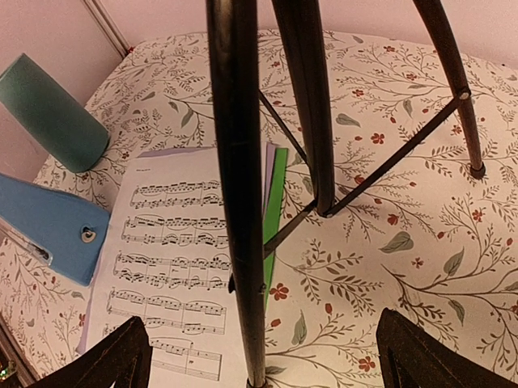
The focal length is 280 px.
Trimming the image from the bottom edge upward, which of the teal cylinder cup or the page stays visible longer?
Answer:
The teal cylinder cup.
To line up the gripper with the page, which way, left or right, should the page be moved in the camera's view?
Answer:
Right.
